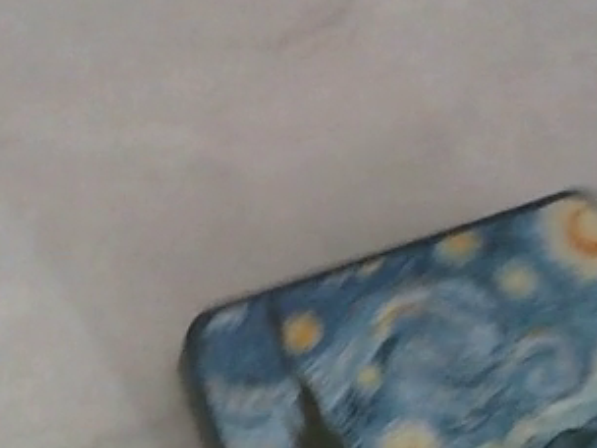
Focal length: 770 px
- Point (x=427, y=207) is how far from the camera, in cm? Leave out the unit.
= 37.5
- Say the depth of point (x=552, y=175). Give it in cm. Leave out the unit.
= 39.5
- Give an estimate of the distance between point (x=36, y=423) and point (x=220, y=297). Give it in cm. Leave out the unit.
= 9.4
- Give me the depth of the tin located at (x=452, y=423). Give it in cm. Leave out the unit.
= 26.8
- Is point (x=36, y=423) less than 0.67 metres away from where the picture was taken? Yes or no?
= yes
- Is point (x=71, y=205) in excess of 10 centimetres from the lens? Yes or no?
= yes
